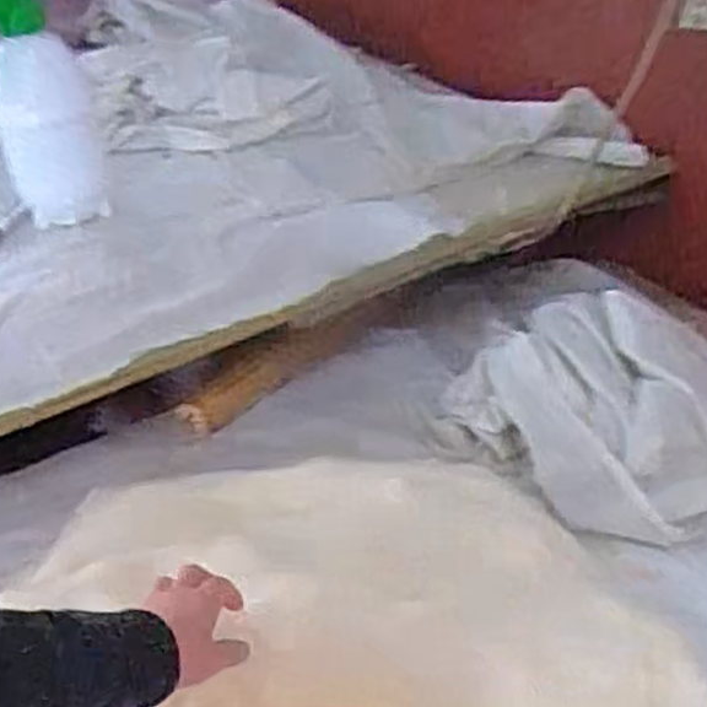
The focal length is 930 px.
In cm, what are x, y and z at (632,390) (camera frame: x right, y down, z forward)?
(27.1, 4.2, 92.8)

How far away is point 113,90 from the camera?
1224mm

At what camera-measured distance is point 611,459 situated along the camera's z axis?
2.875 ft

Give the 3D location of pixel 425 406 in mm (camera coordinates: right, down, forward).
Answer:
(77, 62, 1016)

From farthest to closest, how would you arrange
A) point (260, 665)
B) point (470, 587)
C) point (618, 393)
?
point (618, 393) → point (470, 587) → point (260, 665)

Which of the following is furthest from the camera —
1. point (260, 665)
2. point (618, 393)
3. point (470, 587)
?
point (618, 393)

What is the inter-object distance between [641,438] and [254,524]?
378mm

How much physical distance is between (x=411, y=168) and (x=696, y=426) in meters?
0.454

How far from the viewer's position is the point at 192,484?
0.853 meters

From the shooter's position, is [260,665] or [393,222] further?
[393,222]

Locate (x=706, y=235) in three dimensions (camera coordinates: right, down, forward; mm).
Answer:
(411, -129, 1156)

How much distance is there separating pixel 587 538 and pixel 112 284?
1.715ft

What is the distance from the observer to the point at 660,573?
2.778 ft

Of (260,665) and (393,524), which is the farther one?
(393,524)

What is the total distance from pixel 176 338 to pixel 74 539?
0.207m

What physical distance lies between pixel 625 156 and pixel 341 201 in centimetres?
35.0

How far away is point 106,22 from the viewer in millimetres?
1466

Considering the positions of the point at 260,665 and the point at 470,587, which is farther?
the point at 470,587

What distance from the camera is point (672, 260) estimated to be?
3.882ft

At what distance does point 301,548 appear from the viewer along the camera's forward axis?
0.769 metres

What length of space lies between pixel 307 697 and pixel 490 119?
827 millimetres

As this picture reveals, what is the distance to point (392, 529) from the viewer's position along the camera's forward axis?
0.783 meters

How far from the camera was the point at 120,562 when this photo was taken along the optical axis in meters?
0.770
